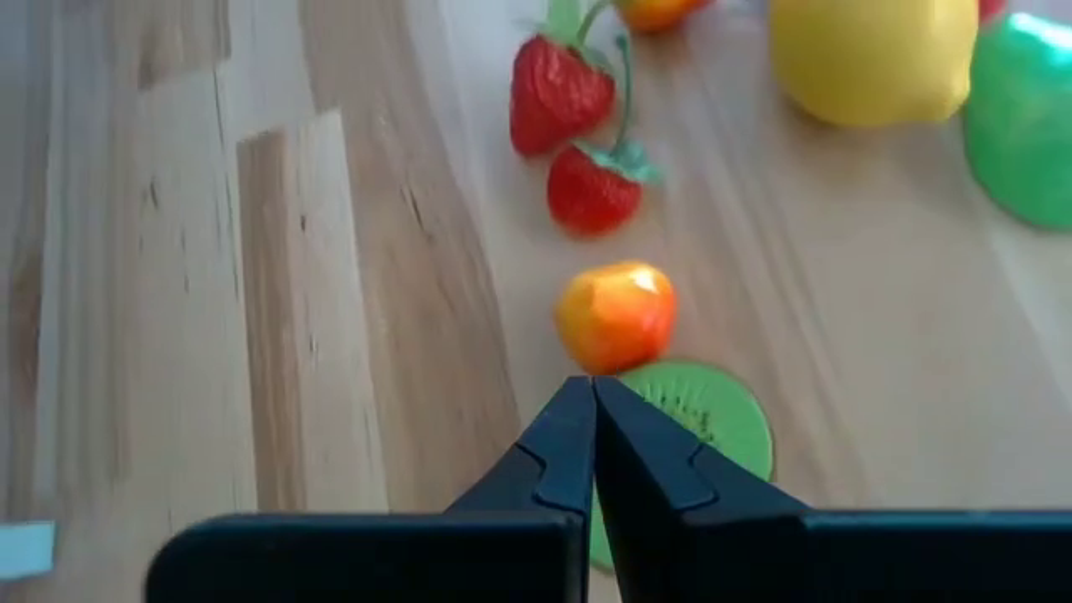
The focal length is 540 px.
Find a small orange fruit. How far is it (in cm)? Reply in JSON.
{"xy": [615, 310], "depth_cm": 13.5}
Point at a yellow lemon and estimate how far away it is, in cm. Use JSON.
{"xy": [868, 56], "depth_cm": 13.1}
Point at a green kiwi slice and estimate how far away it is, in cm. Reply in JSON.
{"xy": [697, 392], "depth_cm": 12.1}
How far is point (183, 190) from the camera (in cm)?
20.5
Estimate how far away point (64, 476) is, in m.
0.186
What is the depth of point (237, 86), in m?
0.212
